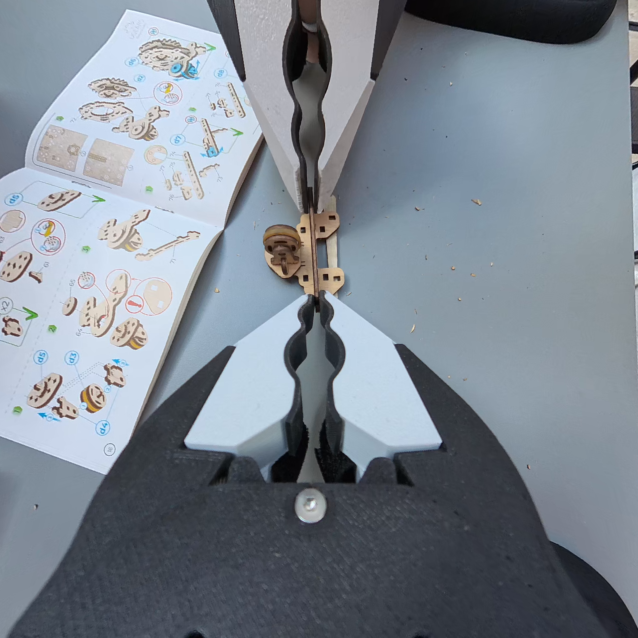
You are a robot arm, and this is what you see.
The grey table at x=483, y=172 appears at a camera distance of 18.9cm.
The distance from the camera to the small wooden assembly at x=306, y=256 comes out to 16.6cm.
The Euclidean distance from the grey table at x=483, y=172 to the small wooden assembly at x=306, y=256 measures 14.1cm.
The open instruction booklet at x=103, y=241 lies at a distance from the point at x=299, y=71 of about 15.6cm.
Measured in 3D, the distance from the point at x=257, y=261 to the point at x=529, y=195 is 19.3cm.
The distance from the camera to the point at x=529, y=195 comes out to 18.6cm.
